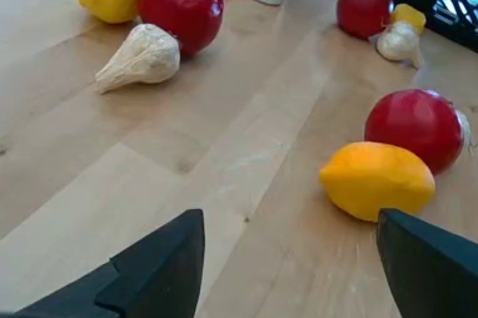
### If a cloth were dragged sideways across the view toward the right, which would be the final one it met, the yellow lemon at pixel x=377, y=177 or the garlic bulb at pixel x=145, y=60?
The yellow lemon.

### Which side of the yellow lemon needs a block so the garlic bulb can't slide sideways into it, right or left, from the camera's view?
Left.

